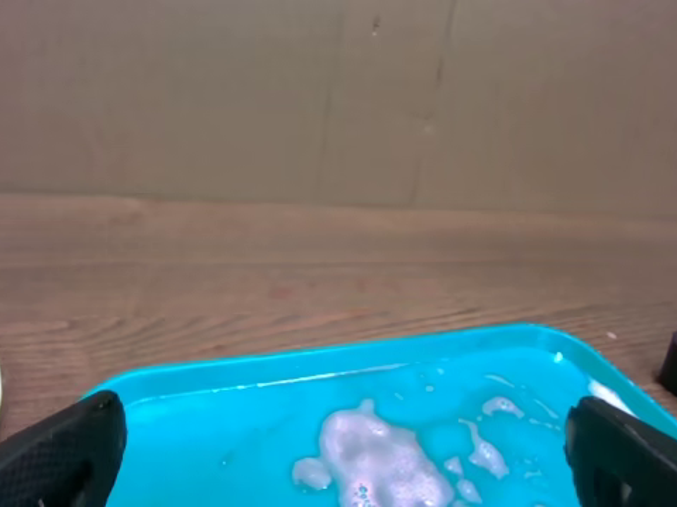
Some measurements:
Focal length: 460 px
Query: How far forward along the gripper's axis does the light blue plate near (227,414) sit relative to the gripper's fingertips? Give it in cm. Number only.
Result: 15.4
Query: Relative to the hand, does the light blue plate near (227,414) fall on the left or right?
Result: left
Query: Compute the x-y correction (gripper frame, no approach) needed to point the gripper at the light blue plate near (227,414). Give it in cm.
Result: 7.9 to the left and 15.6 down
